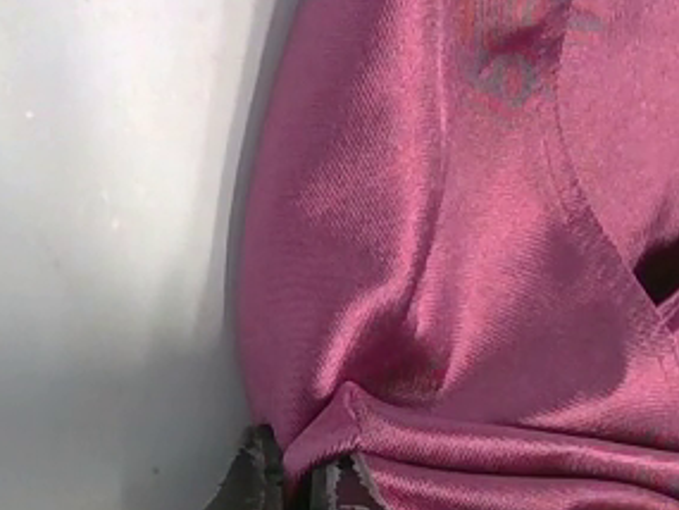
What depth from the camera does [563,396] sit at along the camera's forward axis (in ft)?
0.538

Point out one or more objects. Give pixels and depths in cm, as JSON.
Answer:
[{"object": "napkin", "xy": [613, 117], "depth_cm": 17.8}]

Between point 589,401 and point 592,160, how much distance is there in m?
0.045

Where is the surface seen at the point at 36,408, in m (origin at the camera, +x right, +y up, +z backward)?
(-0.044, -0.022, -0.133)

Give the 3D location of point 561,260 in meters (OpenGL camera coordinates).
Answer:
(0.039, -0.001, -0.167)

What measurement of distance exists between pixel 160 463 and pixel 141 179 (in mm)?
47

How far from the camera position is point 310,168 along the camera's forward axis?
135 millimetres

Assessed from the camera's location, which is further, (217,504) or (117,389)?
(117,389)

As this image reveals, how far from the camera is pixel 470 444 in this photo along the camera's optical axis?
0.494 ft

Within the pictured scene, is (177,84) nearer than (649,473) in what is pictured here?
Yes

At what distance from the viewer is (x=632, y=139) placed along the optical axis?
0.599 ft

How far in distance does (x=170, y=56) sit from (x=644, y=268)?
11.2cm

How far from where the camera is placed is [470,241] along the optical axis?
0.155 metres

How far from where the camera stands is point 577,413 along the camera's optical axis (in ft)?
0.541

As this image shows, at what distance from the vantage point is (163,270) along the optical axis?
0.142 meters

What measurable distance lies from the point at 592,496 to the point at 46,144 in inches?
4.38

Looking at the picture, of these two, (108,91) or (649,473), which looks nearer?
(108,91)

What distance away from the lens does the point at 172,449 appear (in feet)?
0.493
